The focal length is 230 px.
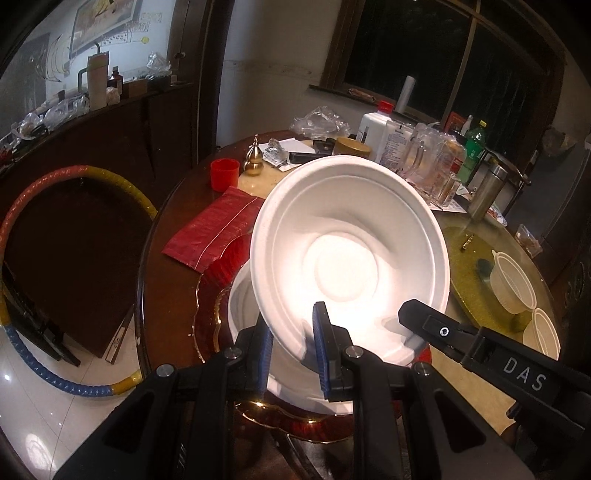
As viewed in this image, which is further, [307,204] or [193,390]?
[307,204]

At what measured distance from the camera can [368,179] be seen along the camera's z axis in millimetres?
139

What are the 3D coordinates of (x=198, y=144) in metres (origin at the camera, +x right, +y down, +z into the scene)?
(-0.693, -0.764, 1.426)

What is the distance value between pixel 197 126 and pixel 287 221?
5.124ft

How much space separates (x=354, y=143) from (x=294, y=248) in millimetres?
332

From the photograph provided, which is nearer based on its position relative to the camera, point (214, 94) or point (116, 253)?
point (116, 253)

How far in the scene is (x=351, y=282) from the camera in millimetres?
153

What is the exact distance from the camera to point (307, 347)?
0.10 metres

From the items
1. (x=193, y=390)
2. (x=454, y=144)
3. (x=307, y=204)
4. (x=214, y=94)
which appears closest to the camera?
(x=193, y=390)

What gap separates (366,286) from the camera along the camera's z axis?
15.4cm

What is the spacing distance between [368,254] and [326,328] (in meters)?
0.08

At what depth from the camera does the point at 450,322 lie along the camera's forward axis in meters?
0.09

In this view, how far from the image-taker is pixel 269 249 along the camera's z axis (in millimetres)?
110

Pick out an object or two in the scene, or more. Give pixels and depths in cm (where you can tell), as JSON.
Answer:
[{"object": "hoop", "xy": [22, 206]}, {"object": "red napkin", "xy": [214, 229], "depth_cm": 28.8}, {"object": "red scalloped plate", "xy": [217, 273], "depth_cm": 17.8}]

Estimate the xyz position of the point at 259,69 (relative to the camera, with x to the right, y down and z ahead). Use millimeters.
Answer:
(-245, -1288, 1232)

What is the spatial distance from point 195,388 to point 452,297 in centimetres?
38.6

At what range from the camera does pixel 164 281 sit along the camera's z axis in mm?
237

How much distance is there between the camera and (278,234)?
121mm
